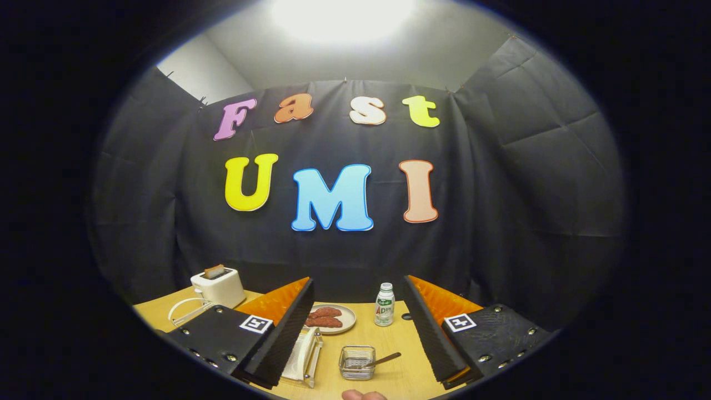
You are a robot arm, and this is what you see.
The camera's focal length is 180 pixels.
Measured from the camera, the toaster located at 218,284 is 16.4 inches away.
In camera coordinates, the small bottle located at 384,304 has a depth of 18.5 inches.
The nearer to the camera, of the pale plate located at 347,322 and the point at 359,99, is the pale plate located at 347,322.
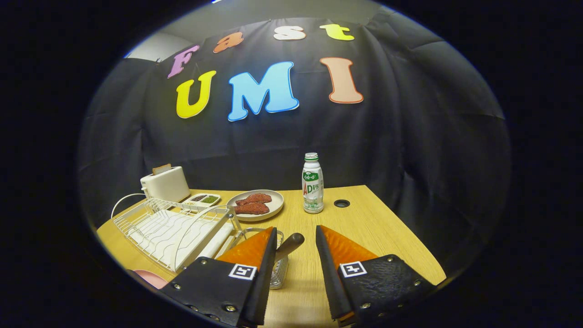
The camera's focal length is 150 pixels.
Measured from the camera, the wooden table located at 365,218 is 14.2 inches away.
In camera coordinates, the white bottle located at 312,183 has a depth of 15.8 inches.
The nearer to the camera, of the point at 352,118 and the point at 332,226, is the point at 332,226.
